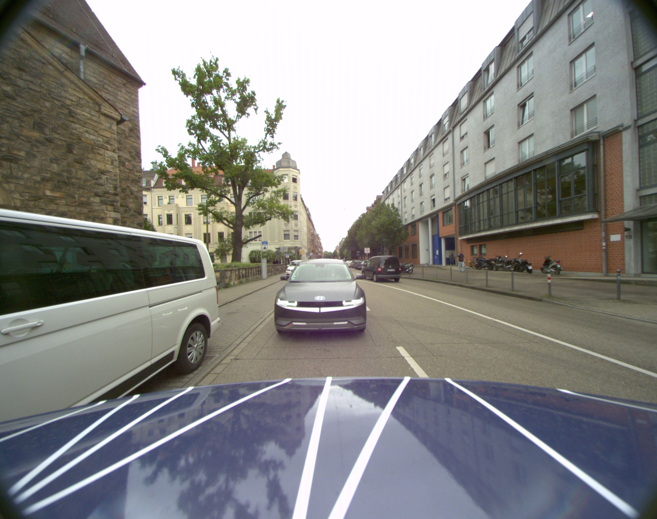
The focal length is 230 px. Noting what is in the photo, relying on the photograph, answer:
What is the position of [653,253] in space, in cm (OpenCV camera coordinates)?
(1521, -39, 1083)

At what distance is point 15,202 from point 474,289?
17.0 metres

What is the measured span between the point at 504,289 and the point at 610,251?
616 centimetres

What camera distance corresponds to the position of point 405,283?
15602mm

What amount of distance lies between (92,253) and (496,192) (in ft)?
80.9

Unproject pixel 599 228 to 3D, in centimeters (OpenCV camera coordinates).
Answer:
(1411, -173, 1205)

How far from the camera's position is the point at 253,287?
1434cm

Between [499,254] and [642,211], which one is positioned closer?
[642,211]

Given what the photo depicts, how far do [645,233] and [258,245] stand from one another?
42.8m

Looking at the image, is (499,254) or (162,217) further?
(162,217)

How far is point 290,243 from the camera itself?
139 feet

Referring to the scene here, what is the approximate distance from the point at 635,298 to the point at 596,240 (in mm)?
6552

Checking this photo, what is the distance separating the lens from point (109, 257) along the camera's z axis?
7.24ft

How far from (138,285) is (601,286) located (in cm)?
1579

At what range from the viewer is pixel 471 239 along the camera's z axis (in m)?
23.0

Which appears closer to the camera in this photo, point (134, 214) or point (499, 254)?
point (134, 214)

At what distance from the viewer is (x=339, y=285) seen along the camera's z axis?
5559mm

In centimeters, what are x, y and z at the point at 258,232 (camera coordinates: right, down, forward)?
(-1320, -555, 4302)

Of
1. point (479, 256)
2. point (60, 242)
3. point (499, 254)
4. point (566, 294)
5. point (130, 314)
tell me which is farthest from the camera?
point (479, 256)

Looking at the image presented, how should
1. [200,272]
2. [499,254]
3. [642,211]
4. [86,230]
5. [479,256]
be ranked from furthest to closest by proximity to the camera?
[479,256], [499,254], [642,211], [86,230], [200,272]

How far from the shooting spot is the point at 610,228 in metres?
11.6

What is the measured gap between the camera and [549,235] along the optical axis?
583 inches

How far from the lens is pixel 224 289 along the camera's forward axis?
12.9 metres
